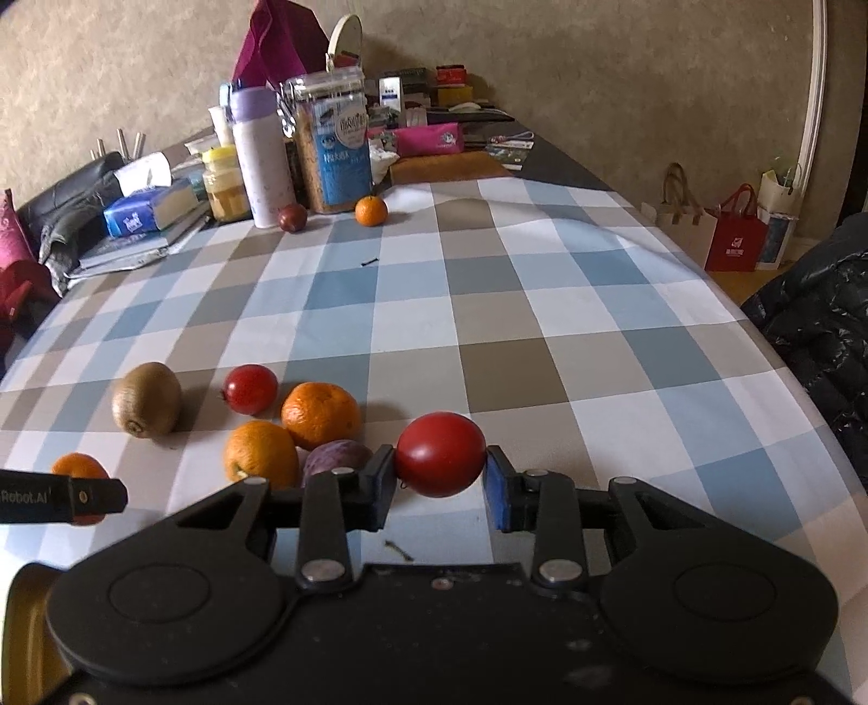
- Out of the kiwi at 146,400 and the reddish fruit at 441,449, which one is the farther away?
- The kiwi
